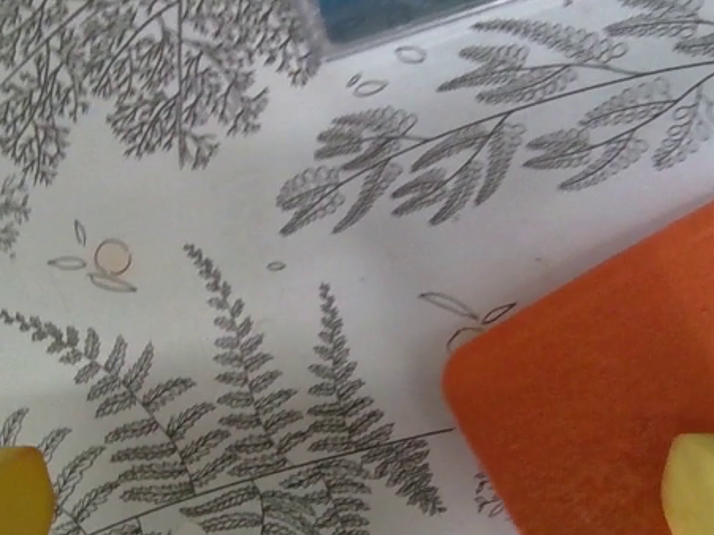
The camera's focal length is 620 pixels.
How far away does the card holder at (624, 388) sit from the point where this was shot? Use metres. 0.115 metres or so.
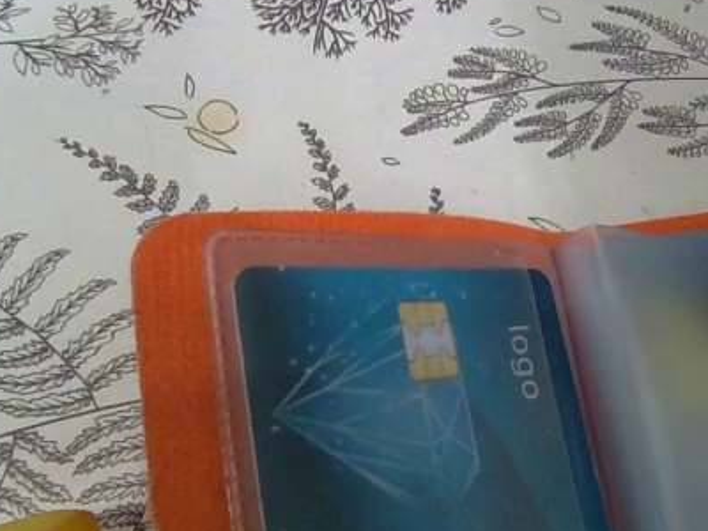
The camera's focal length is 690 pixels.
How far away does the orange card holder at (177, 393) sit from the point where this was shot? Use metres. 0.080 metres or so.
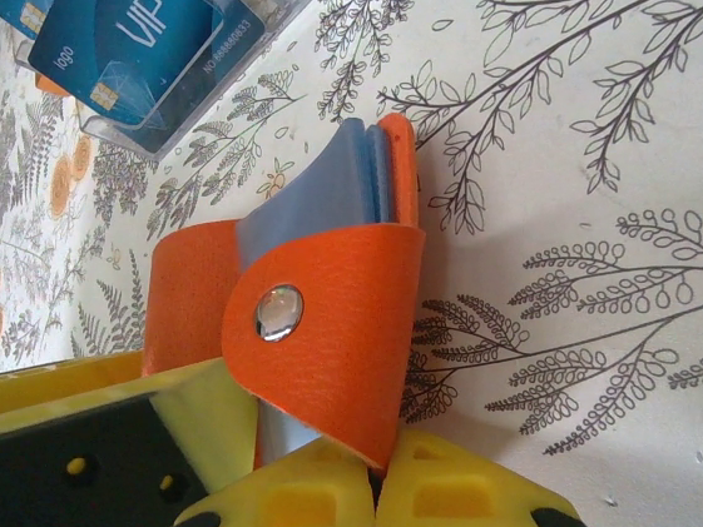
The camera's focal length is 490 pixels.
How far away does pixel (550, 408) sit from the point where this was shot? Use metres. 0.088 metres or so.
